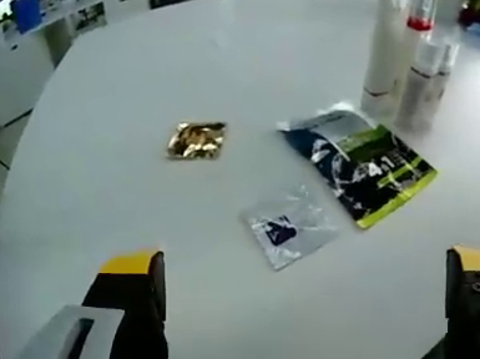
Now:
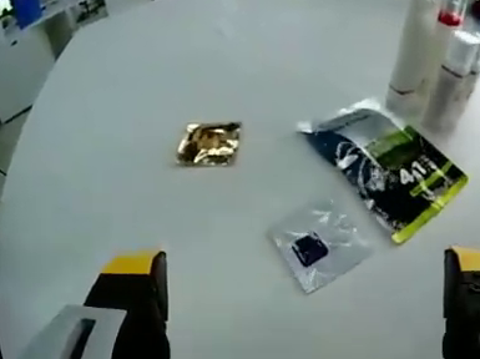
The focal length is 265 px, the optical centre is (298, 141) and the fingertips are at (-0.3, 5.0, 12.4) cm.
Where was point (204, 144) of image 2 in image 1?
[192, 140]
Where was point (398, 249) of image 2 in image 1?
[363, 234]
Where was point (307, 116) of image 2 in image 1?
[286, 116]
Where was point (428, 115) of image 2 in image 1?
[400, 115]
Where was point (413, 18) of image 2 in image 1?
[382, 24]
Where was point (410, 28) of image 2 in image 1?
[380, 33]
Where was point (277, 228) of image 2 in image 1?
[251, 212]
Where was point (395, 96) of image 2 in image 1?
[369, 98]
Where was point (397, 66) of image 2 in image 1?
[369, 70]
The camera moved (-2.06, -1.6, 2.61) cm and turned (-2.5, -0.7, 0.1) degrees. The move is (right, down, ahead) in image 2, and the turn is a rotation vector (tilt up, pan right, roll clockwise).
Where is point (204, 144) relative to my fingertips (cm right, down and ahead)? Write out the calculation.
Same point in image 1: (192, 140)
Lens distortion: small
Without the rotation = (192, 140) rotated by (2.5, 0.7, -0.1) degrees = (196, 129)
Parallax in y = 129 - 144 = -15 px
Pixels from centre = 129 - 141 = -12 px
Depth = (focal length · move down - pixels from centre · move ahead) / parallax = (265 · (-1.6) - (-12) · 2.61) / (-15) = (-424 - (-31.32)) / (-15) = -392.68 / (-15) = 26.2 cm
Right of the camera ≈ -9.7 cm
Down from the camera ≈ 0.3 cm
From the fingertips = (right, down, depth) - fingertips = (-9.7, 0.3, 26.2) - (-0.3, 5.0, 12.4) = (-9.4, -4.7, 13.8) cm
Would the fingertips close on that exact spot? no
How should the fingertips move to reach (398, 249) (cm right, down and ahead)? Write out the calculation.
Same point in image 1: (363, 234)
Lens distortion: too large to triangulate
Depth ≈ 18.8 cm
Right of the camera ≈ 8.0 cm
Down from the camera ≈ 8.7 cm
From the fingertips = (right, down, depth) - fingertips = (8.0, 8.7, 18.8) - (-0.3, 5.0, 12.4) = (8.3, 3.7, 6.4) cm
Would the fingertips close on that exact spot? no
